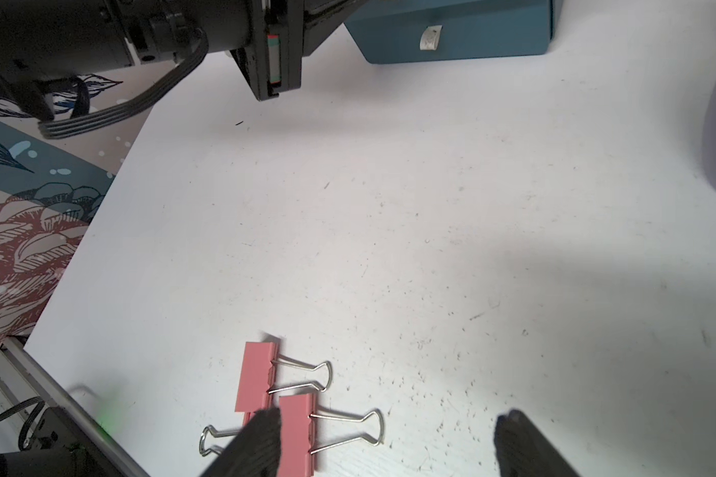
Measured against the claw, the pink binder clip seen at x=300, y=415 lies left.
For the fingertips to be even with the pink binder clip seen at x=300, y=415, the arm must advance 11 centimetres.
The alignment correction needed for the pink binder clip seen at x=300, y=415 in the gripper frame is 6 centimetres to the left and 14 centimetres down.
